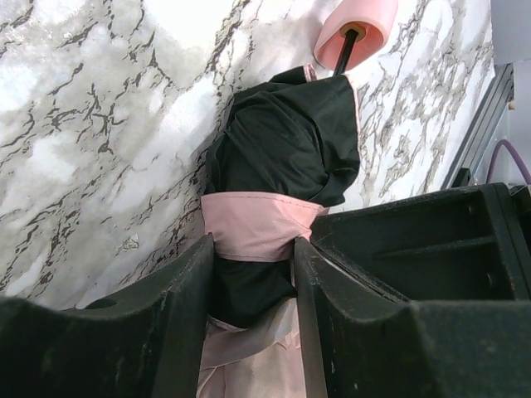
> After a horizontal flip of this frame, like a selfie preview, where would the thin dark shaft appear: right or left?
left
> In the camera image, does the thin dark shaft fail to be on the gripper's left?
yes
